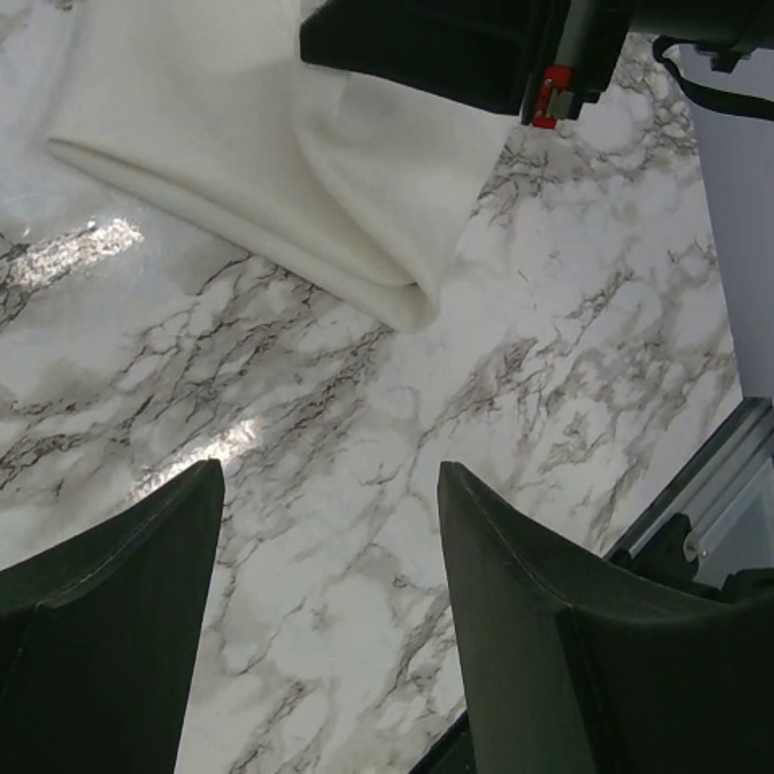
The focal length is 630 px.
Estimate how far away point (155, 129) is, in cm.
29.6
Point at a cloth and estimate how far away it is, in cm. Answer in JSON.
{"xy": [220, 144], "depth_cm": 31.6}
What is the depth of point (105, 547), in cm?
9.2
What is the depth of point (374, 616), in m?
0.39
